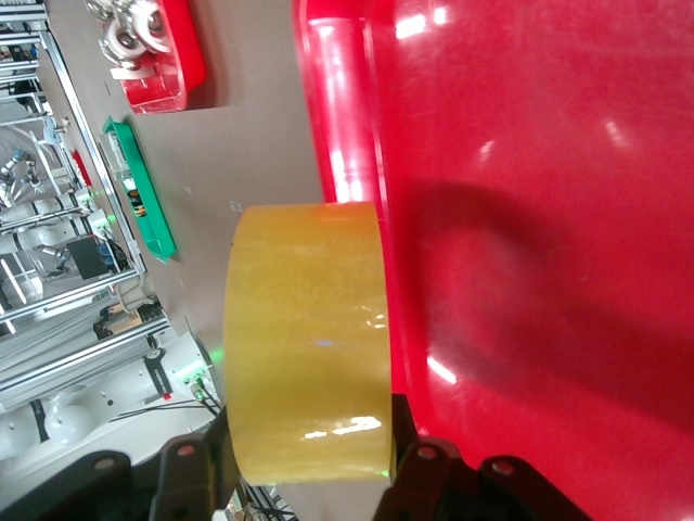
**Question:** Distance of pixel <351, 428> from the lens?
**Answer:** 5 in

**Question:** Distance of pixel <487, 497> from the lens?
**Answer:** 4 in

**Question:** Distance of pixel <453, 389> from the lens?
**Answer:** 10 in

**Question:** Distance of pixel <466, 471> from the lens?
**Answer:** 4 in

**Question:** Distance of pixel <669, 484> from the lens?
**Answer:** 7 in

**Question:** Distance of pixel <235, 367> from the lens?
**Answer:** 5 in

